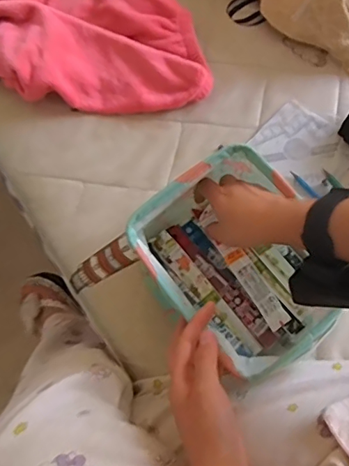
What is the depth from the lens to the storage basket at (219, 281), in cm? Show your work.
Opposite edges: (181, 173), (303, 355)
Actual size across the view ~ 23.2 cm
Size in the image = sqrt((303 - 181)**2 + (355 - 173)**2) = 219 px
Focal length ~ 490 px
Distance from the camera = focal length * actual size / size in the image = 490 * 23.2 / 219 = 51.9 cm
